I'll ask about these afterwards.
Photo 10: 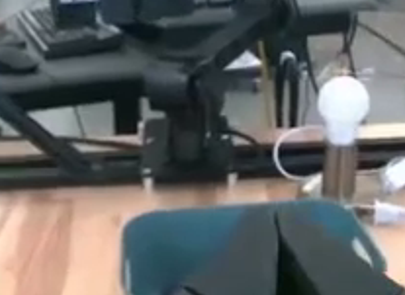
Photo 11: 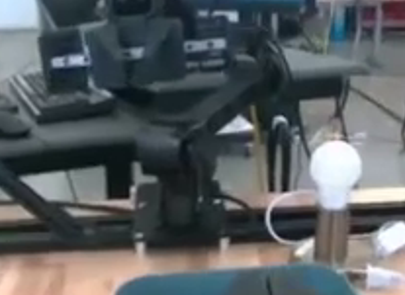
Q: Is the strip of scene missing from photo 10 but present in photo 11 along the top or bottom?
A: top
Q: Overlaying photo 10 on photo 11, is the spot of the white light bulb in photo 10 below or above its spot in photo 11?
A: above
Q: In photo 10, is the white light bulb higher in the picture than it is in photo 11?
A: yes
